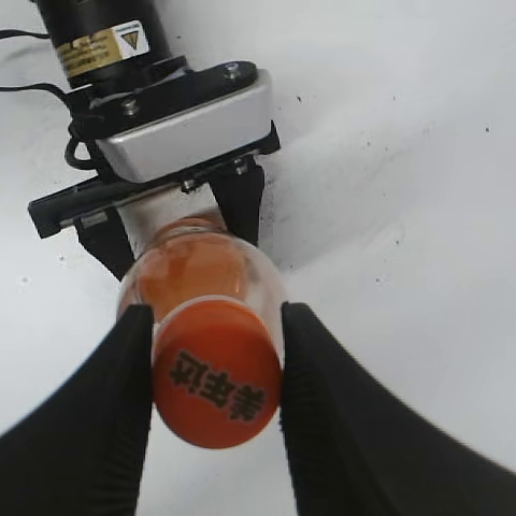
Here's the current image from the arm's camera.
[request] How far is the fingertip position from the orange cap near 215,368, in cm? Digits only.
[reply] 1.3
